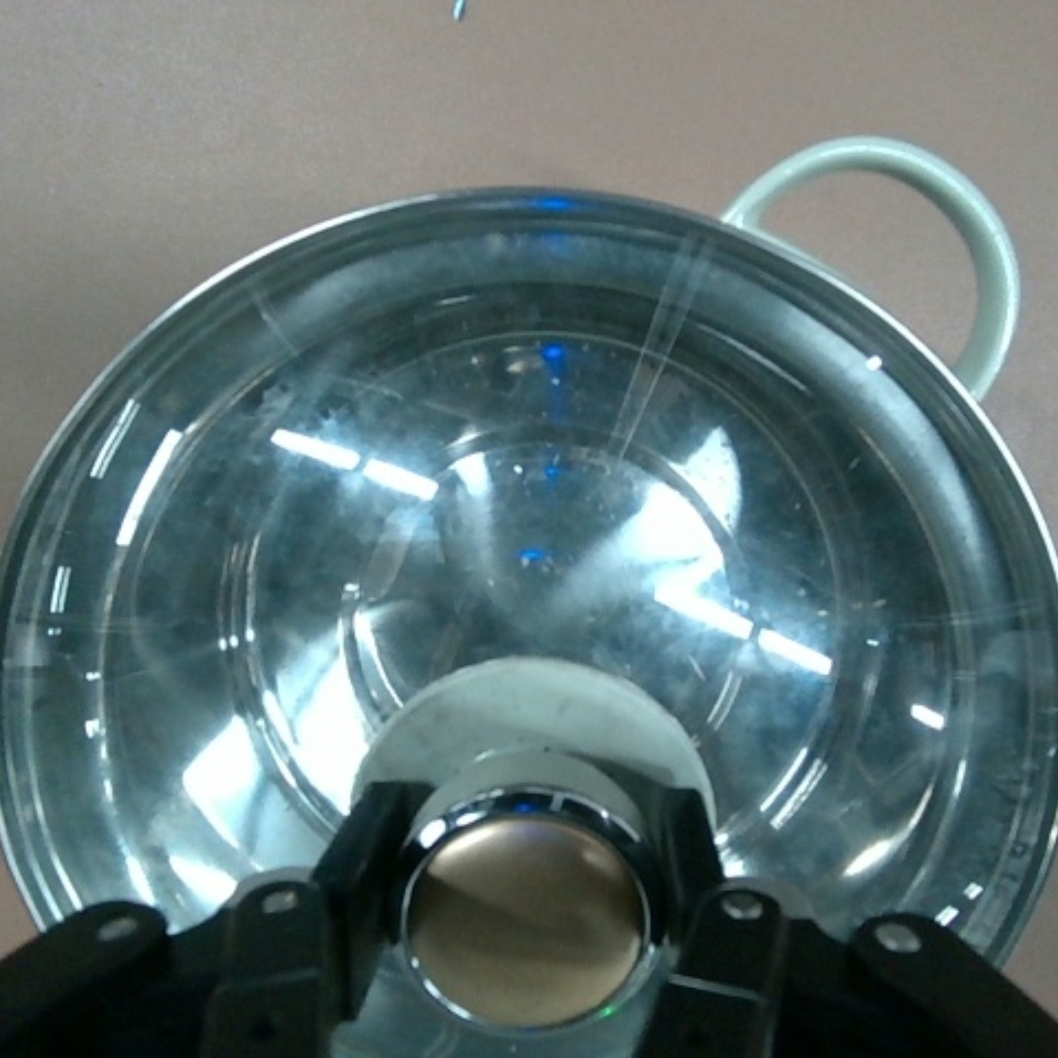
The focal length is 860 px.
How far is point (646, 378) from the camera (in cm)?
21.2
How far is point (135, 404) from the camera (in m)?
0.175
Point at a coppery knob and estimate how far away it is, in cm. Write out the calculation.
Position in the image: (530, 937)
Endpoints: (404, 920), (644, 920)
Span in the image = 644 - 404 = 240 px
True span ≈ 3.7 cm
Depth = focal length · true span / span in the image = 860 · 3.7 / 240 = 13.3 cm
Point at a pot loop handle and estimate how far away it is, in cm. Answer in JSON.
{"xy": [909, 223], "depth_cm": 29.7}
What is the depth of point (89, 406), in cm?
17.1
